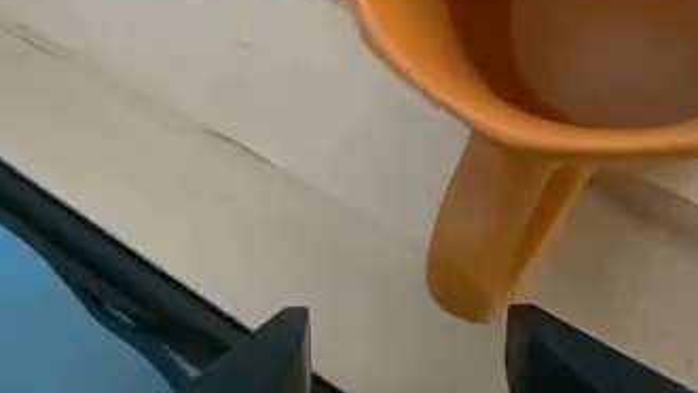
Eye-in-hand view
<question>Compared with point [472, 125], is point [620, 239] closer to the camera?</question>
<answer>nope</answer>
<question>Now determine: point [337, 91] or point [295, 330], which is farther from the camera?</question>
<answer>point [337, 91]</answer>
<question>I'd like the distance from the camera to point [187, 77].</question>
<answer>24.0 cm</answer>
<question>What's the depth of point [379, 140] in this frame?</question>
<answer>20.9 cm</answer>
